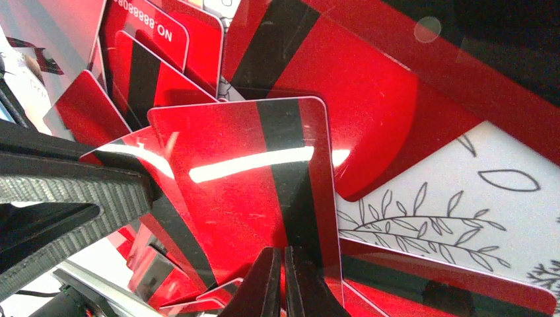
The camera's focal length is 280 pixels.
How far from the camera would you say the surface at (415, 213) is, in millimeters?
I'd say 66 millimeters.

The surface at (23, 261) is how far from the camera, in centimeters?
Maybe 8.7 centimeters.

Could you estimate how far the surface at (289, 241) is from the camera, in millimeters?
About 90 millimeters from the camera.

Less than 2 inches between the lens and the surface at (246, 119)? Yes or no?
No

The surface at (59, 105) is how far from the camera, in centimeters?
Close to 12.3 centimeters.

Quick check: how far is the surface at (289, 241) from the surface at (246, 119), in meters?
Approximately 0.041 meters.

